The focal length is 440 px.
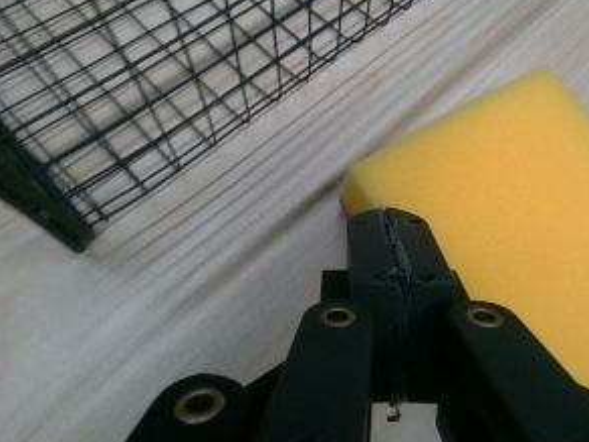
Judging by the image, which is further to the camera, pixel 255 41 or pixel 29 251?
pixel 255 41

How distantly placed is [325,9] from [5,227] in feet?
0.428

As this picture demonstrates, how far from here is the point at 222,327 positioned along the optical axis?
127 millimetres

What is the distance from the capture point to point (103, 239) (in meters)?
0.137

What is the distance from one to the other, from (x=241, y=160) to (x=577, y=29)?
0.469ft

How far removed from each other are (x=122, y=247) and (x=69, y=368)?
0.114 feet

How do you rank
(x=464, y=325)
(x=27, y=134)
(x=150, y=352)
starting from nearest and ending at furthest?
1. (x=464, y=325)
2. (x=150, y=352)
3. (x=27, y=134)

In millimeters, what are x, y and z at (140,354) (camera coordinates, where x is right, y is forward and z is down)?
(-42, 125, 36)

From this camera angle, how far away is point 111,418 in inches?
4.72

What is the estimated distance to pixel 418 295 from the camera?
2.94 inches

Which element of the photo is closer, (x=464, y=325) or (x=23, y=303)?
(x=464, y=325)

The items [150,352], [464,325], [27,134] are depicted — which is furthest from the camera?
[27,134]

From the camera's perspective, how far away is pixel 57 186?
142 millimetres

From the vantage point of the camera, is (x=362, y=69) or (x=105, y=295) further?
(x=362, y=69)

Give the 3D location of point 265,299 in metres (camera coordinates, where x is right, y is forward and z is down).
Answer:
(-0.008, 0.129, 0.023)

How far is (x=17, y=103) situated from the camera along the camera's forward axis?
15.1 cm

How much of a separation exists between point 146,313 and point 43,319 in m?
0.028

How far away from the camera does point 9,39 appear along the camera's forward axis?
0.160m

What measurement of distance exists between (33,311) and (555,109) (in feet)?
0.584

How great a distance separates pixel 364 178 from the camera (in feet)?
0.406

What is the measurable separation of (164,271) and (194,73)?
0.066 meters

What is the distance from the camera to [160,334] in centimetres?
12.7

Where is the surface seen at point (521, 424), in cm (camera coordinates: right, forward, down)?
(2.6, 4.7, 2.3)
